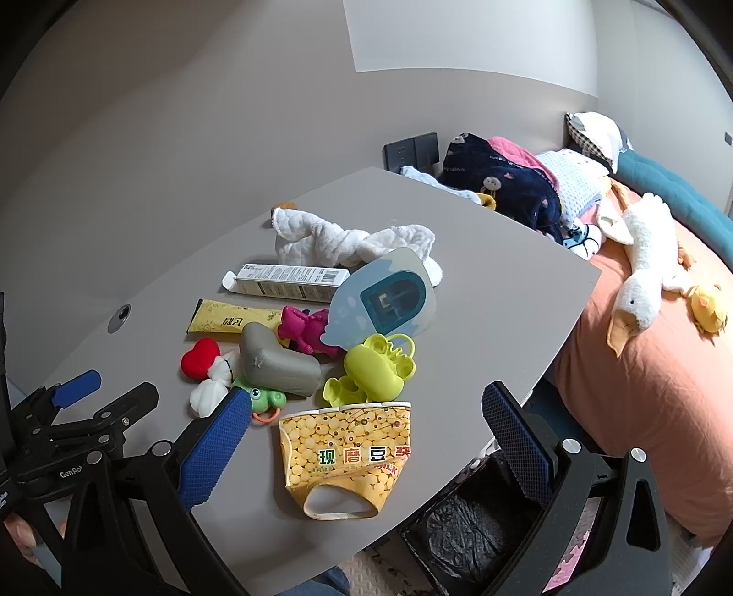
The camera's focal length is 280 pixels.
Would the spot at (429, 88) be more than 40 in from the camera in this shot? no
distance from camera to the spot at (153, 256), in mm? 380 mm or so.
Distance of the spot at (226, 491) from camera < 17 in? yes
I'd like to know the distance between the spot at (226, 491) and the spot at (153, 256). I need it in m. It comes to 0.405 m.
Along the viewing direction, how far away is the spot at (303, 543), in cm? It's roughly 14.7 cm from the lens.
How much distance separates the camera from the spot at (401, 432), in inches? Estimated at 7.3 in.
